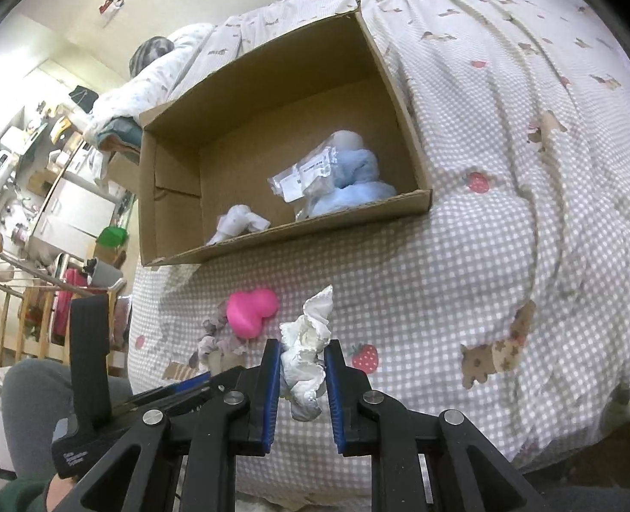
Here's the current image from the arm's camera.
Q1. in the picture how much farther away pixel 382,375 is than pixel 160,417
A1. About 11.7 centimeters.

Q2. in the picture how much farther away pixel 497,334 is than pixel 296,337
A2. About 2.5 centimeters.

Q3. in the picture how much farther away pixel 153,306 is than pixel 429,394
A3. About 19.6 centimeters.

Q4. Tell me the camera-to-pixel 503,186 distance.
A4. About 19.1 centimeters.

